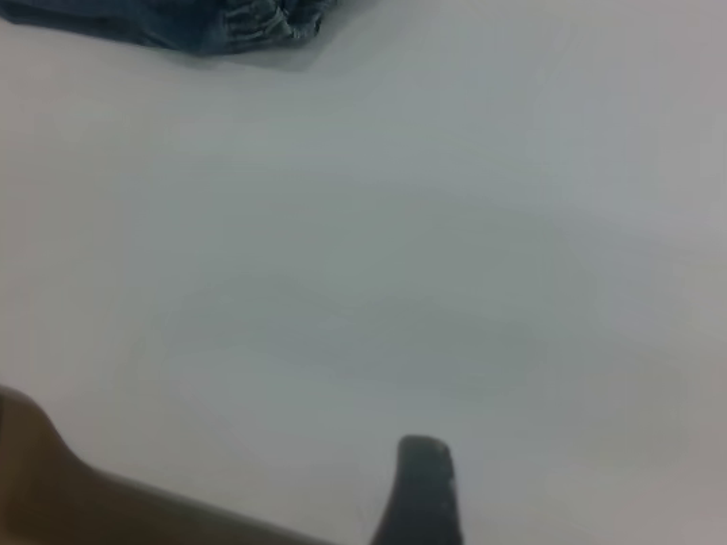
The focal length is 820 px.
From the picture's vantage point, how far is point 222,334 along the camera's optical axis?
0.460 metres

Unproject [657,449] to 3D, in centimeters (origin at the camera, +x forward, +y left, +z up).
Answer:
(42.0, -14.7, -8.9)

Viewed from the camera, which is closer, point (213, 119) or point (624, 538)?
point (624, 538)

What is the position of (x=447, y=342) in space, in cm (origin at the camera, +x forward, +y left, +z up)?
(45.2, -4.6, -3.9)

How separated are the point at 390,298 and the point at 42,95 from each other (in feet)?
0.915

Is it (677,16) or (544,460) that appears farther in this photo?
(677,16)

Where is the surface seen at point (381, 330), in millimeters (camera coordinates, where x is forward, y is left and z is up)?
(457, -10, -32)

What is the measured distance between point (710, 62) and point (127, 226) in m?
0.383

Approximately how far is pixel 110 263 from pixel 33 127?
122 millimetres

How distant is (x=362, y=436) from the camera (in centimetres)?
42.8

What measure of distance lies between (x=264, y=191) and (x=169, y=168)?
64 mm

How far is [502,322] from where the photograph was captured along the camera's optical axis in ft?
1.499

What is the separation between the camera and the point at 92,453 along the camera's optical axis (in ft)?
1.413

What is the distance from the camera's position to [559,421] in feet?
1.411

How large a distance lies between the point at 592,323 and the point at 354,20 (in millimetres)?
268

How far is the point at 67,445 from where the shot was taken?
433 millimetres

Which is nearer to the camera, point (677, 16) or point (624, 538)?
point (624, 538)

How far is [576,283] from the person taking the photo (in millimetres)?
467

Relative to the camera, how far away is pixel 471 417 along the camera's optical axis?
1.419 feet

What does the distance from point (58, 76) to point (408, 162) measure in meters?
0.247

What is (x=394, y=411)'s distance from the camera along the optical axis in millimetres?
433
